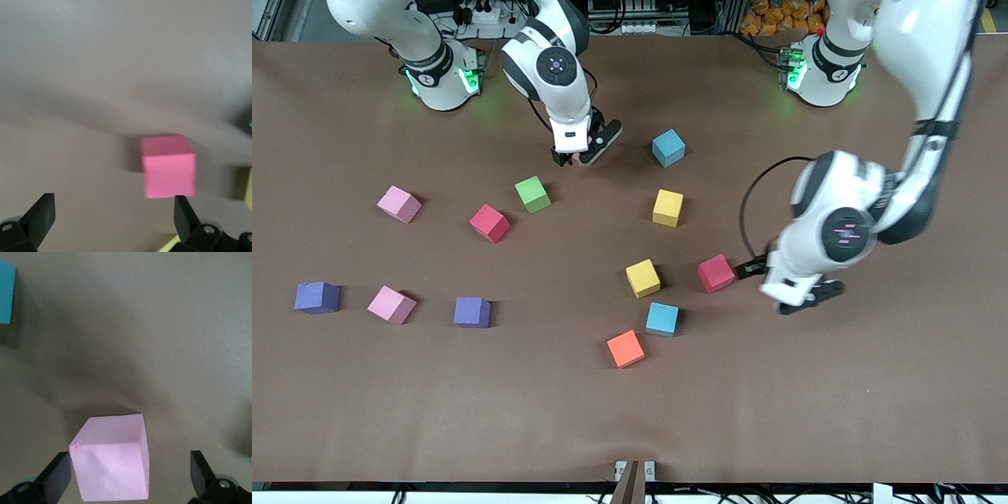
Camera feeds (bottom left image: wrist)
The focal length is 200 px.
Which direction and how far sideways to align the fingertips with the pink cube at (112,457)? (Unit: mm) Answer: 16 mm left.
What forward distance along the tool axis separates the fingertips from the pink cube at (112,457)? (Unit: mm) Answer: 11 mm.
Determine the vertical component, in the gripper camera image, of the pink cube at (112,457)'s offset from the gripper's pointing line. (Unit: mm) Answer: 9 mm down.
